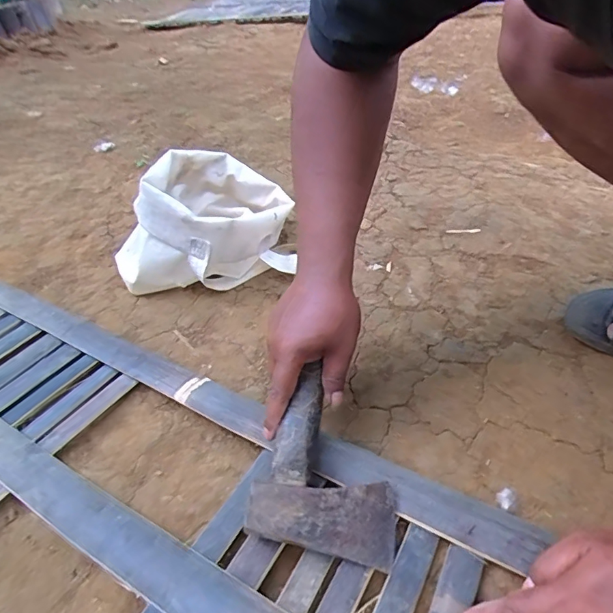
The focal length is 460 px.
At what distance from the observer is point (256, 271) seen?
2.294 feet

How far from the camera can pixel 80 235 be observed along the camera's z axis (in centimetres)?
86.1

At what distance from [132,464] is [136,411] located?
68 millimetres

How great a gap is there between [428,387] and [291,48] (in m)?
1.89

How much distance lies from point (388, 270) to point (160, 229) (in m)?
0.32

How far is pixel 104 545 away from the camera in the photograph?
1.270 ft

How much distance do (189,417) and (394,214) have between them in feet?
1.56

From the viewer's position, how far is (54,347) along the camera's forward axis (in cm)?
60.6

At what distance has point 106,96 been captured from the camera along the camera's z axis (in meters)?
1.59

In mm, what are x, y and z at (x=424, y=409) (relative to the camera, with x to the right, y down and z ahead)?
(123, 108, 479)

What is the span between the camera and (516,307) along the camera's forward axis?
580 mm

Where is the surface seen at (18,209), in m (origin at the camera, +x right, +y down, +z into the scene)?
(-0.608, -0.206, 0.971)

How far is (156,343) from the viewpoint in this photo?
61.0 centimetres

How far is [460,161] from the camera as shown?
88.9 cm

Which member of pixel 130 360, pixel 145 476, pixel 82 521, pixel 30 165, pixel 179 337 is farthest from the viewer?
pixel 30 165

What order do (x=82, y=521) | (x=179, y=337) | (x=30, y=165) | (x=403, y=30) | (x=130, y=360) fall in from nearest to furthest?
(x=403, y=30)
(x=82, y=521)
(x=130, y=360)
(x=179, y=337)
(x=30, y=165)

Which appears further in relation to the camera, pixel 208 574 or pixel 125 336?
pixel 125 336

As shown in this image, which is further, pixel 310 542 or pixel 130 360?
pixel 130 360

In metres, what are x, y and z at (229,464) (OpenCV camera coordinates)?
(-0.078, 0.161, 0.469)

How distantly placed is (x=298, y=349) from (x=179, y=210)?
0.929ft

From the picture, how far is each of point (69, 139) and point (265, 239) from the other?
0.92 m

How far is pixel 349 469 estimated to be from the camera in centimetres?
42.7

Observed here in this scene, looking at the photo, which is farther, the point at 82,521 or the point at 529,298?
the point at 529,298
